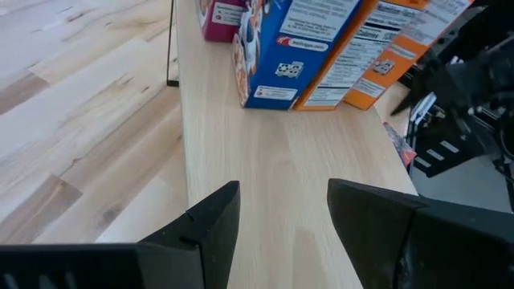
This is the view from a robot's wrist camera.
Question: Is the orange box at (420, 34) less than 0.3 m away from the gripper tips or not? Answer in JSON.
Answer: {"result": true}

